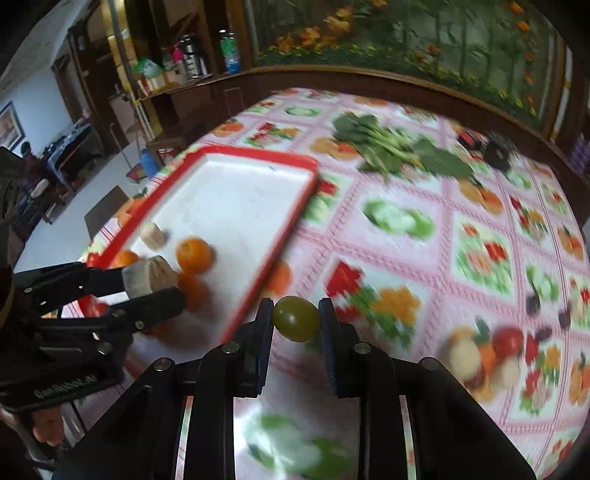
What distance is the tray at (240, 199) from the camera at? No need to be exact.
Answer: 27 cm
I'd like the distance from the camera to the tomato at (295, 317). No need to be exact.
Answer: 11 cm
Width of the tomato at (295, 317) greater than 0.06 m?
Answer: no
